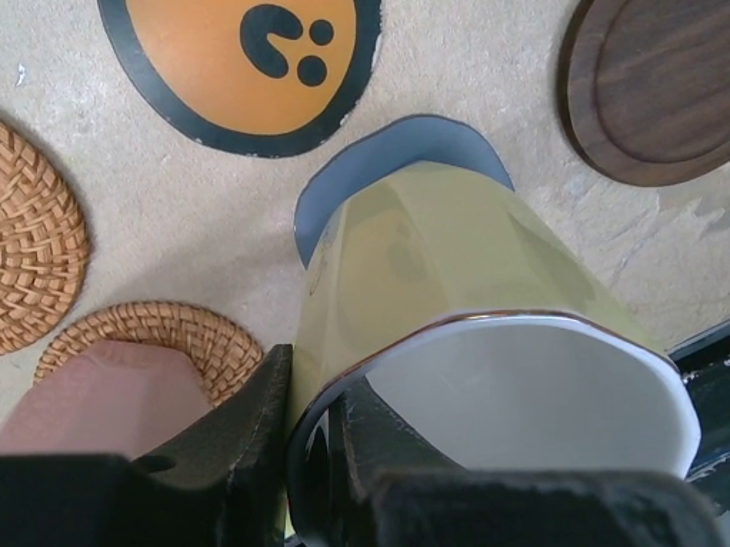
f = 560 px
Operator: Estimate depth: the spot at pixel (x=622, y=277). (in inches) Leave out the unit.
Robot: 9.4
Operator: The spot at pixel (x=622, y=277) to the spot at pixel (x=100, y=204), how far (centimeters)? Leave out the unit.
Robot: 20.9
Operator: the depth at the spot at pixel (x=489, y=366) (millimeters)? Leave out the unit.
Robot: 170
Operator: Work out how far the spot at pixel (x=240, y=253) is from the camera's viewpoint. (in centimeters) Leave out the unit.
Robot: 20.8
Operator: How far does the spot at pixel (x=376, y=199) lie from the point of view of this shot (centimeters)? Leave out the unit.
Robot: 17.0
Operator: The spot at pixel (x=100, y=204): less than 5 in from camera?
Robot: No.
